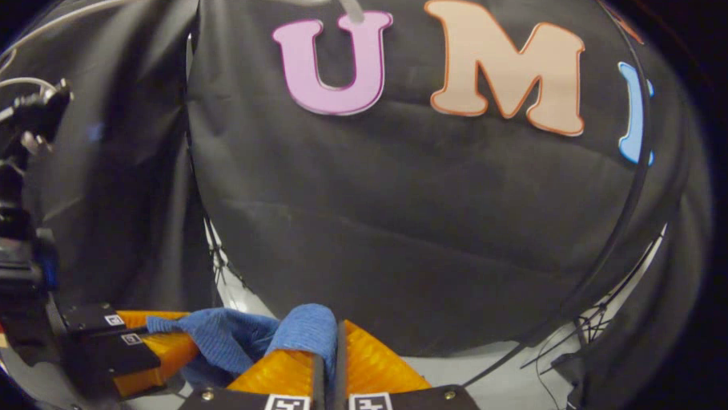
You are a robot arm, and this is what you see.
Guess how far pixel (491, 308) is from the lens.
From where the picture was taken, pixel (491, 308) is about 61.7 cm away.
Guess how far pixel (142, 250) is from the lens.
From where the picture was taken, pixel (142, 250) is about 53.4 cm away.
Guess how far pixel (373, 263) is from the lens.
From where the picture was taken, pixel (373, 263) is about 64.7 cm away.
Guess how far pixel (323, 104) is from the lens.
From where the picture was taken, pixel (323, 104) is about 52.0 cm away.
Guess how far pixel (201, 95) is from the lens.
From where the picture was taken, pixel (201, 95) is about 57.3 cm away.
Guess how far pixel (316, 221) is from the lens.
From where the picture was taken, pixel (316, 221) is about 63.7 cm away.
